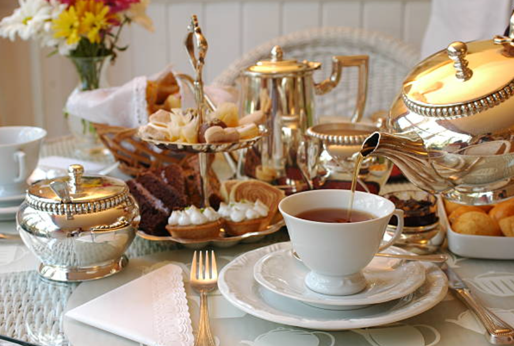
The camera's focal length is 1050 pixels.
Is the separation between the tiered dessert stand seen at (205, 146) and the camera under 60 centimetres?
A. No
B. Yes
A
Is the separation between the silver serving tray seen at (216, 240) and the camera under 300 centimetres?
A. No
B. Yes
B
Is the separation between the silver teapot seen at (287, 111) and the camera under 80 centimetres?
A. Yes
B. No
B
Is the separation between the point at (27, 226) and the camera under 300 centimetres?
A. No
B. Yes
B
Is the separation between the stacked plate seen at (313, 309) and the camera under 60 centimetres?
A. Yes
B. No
B
